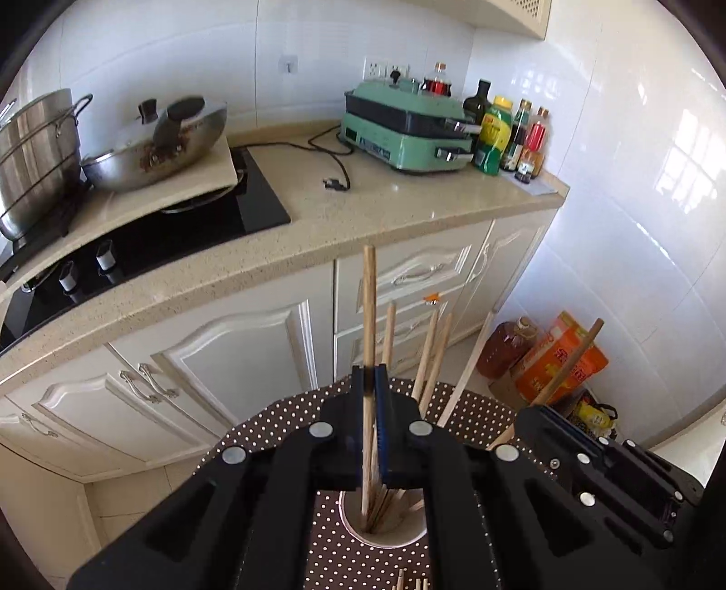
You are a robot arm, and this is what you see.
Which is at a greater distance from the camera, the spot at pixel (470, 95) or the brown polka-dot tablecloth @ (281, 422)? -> spot at pixel (470, 95)
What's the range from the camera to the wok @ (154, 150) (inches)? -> 10.6
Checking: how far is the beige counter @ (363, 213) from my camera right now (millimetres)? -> 453
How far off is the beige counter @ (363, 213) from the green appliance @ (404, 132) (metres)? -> 0.229
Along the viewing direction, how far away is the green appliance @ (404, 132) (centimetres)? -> 50.1
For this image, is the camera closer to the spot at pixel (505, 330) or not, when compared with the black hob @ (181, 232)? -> no
